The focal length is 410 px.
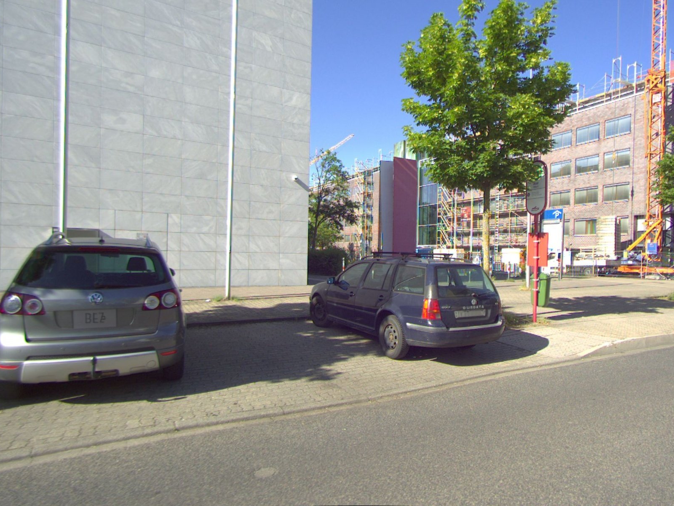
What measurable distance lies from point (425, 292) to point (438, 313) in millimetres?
333

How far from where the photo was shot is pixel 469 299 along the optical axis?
5795mm

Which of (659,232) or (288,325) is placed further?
(659,232)

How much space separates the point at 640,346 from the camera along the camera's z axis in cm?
688

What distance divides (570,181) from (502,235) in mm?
10434

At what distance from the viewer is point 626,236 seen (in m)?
38.2

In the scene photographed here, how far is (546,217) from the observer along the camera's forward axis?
84.9 feet

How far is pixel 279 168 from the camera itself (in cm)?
1576

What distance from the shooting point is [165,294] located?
183 inches

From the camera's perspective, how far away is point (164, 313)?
4545 mm

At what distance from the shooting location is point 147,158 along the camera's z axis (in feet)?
45.1

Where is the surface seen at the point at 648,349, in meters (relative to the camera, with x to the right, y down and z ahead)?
(5.29, 1.57, 6.70)

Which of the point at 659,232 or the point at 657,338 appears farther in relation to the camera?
the point at 659,232

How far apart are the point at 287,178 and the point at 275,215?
4.82 feet

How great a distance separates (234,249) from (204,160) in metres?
3.10

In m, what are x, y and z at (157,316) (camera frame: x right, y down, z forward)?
(-1.89, 0.65, 4.52)

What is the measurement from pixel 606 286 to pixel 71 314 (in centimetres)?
1947

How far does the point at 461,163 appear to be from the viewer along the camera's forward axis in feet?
30.0

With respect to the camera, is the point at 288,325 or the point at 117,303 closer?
the point at 117,303

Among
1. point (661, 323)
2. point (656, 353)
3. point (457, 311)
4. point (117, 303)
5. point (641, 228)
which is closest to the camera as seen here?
point (117, 303)

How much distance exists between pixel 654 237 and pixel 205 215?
1561 inches

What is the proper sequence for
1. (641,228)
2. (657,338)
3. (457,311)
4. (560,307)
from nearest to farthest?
(457,311) → (657,338) → (560,307) → (641,228)

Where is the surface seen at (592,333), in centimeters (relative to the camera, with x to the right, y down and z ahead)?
(473, 143, 738)
